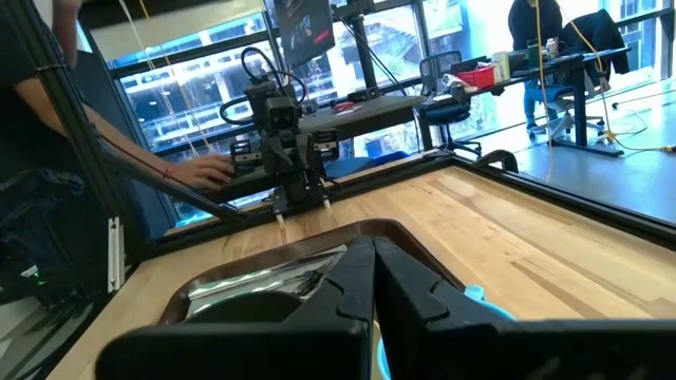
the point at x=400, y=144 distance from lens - 338.0 centimetres
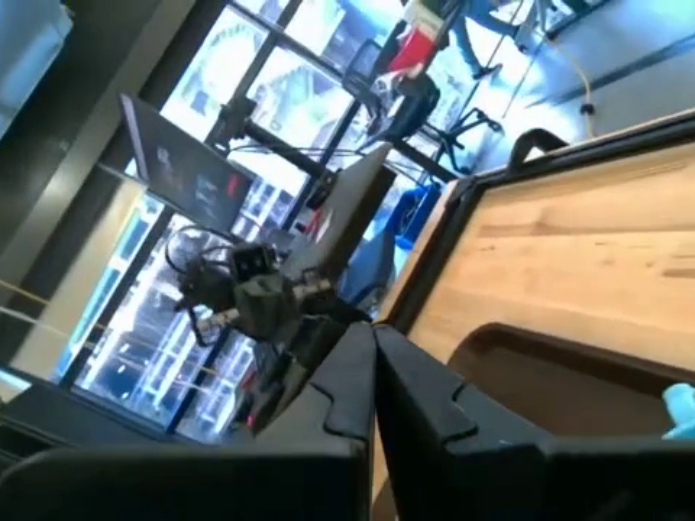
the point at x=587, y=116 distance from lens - 232.8 centimetres
